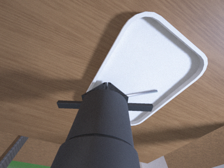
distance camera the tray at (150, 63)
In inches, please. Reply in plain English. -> The tray at (150, 63) appears at a camera distance of 6.0 inches.
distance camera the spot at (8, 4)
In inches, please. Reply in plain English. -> The spot at (8, 4) appears at a camera distance of 4.6 inches.
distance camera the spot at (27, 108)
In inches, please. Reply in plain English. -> The spot at (27, 108) appears at a camera distance of 8.8 inches.
